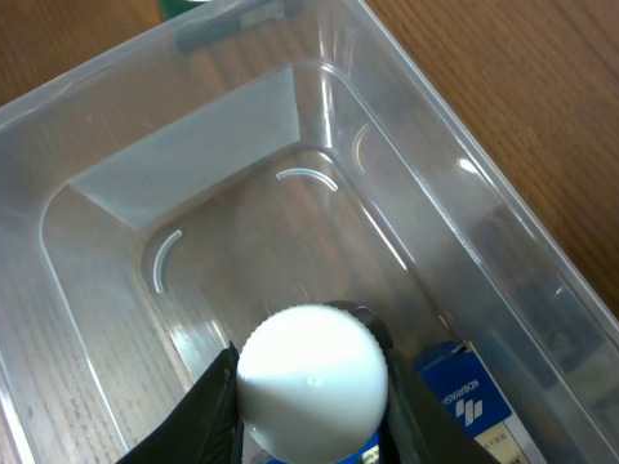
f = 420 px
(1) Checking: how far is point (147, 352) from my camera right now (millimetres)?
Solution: 191
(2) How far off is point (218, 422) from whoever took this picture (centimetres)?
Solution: 7.3
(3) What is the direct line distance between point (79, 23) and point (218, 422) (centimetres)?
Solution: 25.4
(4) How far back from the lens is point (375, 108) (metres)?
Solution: 0.130
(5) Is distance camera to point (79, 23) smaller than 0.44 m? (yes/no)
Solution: yes
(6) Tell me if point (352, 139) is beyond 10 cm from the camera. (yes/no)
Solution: yes
